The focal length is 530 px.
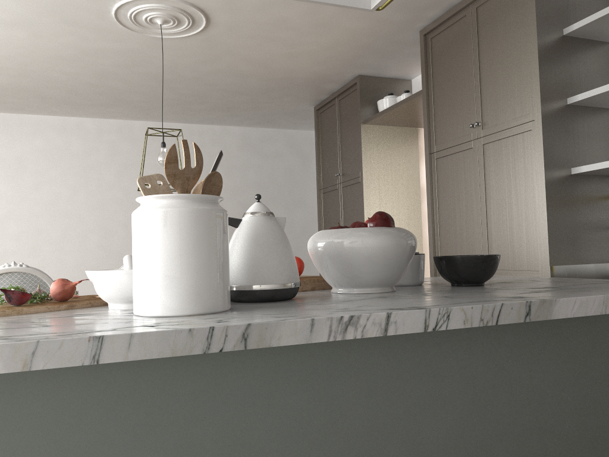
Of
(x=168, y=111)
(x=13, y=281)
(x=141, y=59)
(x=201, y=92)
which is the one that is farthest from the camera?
(x=168, y=111)

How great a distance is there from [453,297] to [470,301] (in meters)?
0.10

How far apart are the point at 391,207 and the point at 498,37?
189 centimetres

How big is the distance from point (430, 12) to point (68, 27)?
2.40 meters

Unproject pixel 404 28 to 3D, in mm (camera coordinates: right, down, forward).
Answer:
(696, -1399, 3687)

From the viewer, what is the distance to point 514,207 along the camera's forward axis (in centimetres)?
294

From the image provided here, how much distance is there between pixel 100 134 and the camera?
577 centimetres

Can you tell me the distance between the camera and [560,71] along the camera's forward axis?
2.78 m

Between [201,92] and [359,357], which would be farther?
[201,92]

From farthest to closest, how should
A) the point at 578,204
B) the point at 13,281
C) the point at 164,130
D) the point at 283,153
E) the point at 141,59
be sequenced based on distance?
the point at 283,153 → the point at 164,130 → the point at 141,59 → the point at 578,204 → the point at 13,281

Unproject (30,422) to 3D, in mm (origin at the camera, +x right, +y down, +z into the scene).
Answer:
(-387, 273, 743)

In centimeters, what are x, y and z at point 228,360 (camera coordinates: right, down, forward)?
(-12, 21, 85)

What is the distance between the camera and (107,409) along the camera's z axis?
2.56ft

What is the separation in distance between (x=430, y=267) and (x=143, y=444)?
10.0 ft

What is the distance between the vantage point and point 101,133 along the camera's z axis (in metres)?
5.77

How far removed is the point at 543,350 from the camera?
1.08 metres

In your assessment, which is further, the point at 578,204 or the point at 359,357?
the point at 578,204

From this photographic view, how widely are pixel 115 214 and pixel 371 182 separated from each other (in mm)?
2914

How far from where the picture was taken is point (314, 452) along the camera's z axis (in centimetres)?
89

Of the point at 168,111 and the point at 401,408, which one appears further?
the point at 168,111

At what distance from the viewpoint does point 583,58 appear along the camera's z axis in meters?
2.85

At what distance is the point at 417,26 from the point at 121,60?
2.27 m

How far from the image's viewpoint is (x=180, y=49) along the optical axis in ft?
12.9
